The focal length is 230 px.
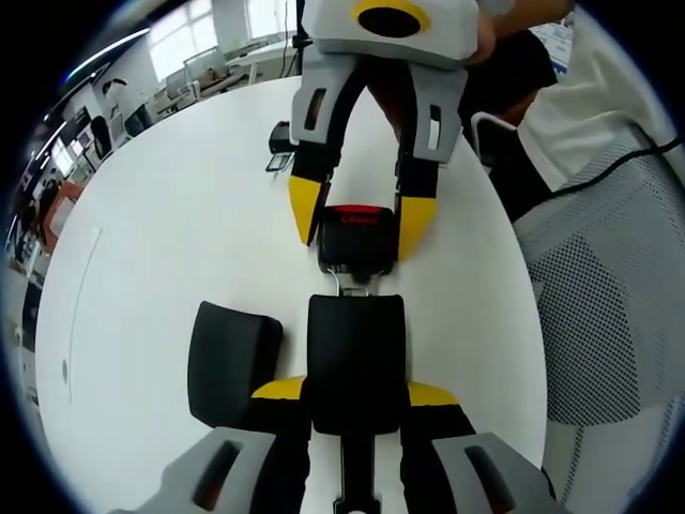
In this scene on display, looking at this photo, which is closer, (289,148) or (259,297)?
(259,297)

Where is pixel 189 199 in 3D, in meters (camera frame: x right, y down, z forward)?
(-0.174, -0.078, 0.187)

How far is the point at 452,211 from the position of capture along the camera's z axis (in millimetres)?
181

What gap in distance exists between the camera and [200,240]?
165 mm

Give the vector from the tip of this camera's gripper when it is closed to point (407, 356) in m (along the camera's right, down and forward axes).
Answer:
(0.030, -0.007, 0.015)

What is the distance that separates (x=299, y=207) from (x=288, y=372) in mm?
102

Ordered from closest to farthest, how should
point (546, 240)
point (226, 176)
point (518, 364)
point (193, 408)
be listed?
point (193, 408)
point (518, 364)
point (546, 240)
point (226, 176)

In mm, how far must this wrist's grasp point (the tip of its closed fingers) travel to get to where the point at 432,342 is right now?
53

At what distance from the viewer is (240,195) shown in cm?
18.6

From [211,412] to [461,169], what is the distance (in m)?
0.30

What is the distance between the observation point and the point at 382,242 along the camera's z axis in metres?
0.14

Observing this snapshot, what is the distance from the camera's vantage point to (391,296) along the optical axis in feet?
0.37

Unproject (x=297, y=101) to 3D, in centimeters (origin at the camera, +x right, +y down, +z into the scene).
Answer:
(-3.2, -9.9, 10.0)

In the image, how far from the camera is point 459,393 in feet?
0.39

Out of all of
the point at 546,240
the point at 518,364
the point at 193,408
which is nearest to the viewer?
the point at 193,408

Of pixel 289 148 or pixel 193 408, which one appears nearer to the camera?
pixel 193 408

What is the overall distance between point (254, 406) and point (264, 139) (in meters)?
0.28

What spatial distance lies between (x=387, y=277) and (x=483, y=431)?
0.13m

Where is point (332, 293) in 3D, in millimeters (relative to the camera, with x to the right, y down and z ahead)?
(-13, 14, 147)

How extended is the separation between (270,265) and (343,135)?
10.1 centimetres

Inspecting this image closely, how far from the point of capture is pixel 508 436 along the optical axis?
3.97 inches

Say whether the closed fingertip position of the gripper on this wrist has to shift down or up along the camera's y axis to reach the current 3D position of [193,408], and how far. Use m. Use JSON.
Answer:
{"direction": "down", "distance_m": 0.022}

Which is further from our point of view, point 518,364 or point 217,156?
point 217,156

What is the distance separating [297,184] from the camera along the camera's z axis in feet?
0.42

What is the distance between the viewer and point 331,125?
0.357 feet

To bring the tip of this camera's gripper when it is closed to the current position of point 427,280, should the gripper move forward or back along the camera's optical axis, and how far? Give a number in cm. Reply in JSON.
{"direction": "forward", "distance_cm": 3.7}

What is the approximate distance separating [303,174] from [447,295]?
12.4 centimetres
